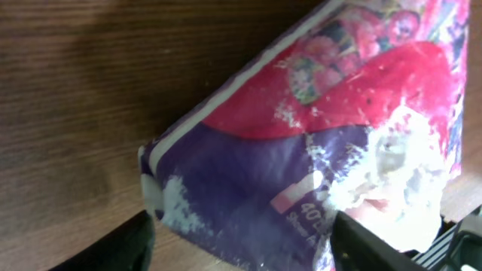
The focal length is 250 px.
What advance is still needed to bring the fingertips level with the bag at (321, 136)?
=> 0.6 cm
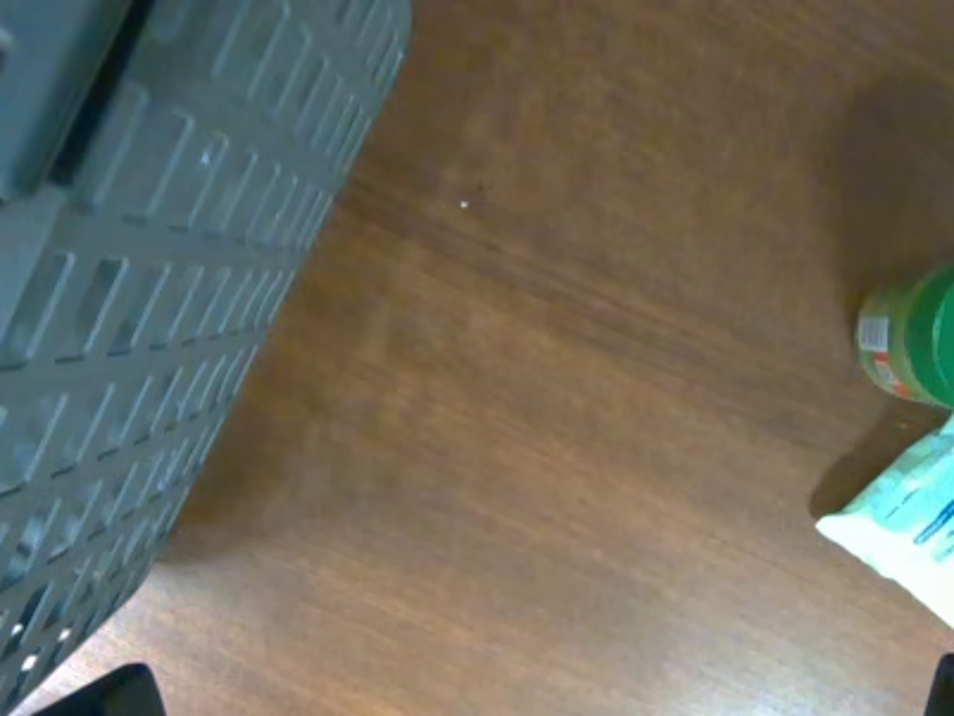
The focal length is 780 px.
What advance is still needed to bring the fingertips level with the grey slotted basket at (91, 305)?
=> 10.5 cm
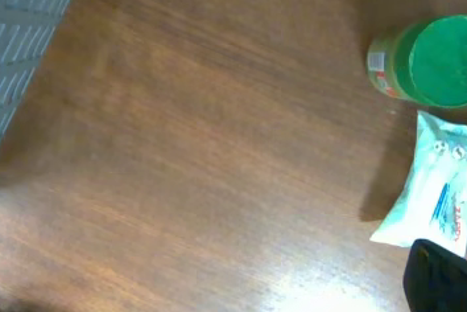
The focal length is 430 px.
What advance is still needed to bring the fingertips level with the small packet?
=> 23.6 cm
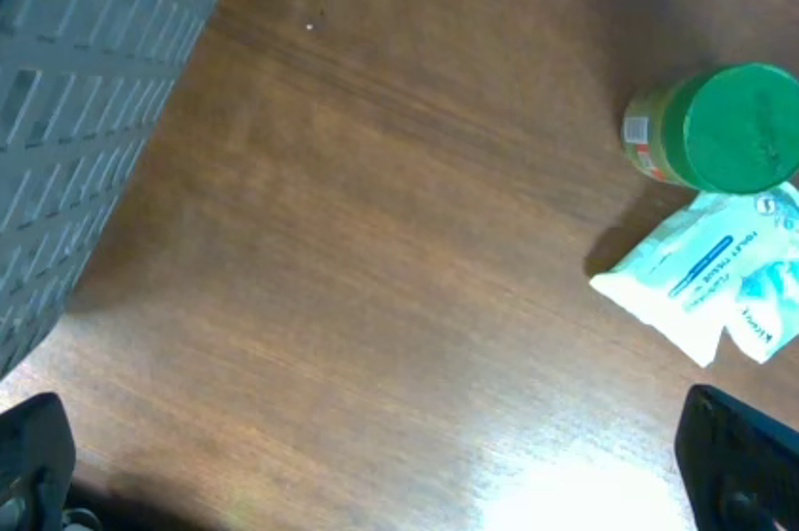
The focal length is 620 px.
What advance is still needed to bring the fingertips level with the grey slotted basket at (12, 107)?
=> 10.6 cm
